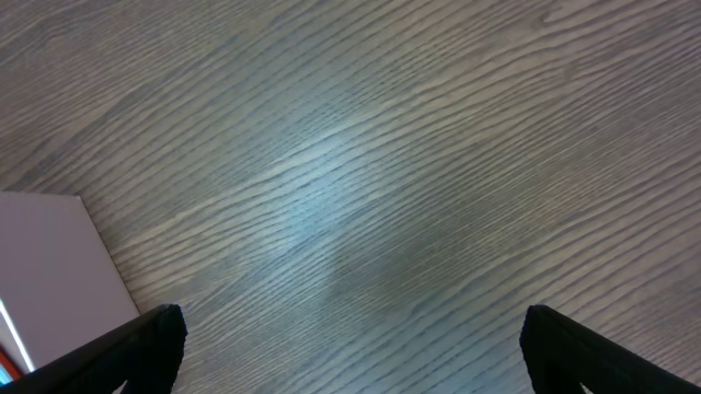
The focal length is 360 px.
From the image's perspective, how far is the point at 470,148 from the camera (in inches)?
12.06

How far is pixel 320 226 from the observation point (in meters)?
0.31

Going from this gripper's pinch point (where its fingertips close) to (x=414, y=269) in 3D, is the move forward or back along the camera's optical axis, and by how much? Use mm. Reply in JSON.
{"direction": "forward", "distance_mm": 207}

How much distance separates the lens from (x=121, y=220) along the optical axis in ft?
1.02

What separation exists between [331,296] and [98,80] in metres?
0.29

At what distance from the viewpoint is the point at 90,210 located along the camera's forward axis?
0.31 meters

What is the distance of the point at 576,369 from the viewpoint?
72 millimetres

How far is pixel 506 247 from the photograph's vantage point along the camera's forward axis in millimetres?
300

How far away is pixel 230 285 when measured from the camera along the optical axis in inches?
12.04

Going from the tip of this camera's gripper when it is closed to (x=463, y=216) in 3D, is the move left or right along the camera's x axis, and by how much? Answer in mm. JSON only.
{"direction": "right", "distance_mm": 100}

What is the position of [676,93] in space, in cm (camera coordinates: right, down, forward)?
(28.3, -8.8, 30.3)

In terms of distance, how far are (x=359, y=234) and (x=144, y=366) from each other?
233mm

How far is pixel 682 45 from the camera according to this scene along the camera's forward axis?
305mm

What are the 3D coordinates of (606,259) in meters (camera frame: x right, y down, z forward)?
(0.218, 0.054, 0.297)

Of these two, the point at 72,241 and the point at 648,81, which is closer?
the point at 72,241

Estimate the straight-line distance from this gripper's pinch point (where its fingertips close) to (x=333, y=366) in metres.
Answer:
0.23

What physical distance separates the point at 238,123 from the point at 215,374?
0.22 m

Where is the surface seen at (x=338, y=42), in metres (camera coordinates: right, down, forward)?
(-0.007, -0.137, 0.316)

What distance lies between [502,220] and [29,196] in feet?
1.22

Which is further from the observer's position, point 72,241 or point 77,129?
point 77,129

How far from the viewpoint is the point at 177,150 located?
31.4 cm

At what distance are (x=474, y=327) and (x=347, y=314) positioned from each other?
107 millimetres

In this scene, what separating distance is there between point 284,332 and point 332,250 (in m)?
0.08

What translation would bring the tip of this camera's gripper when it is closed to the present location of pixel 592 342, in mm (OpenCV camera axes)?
(49, -6, -25)
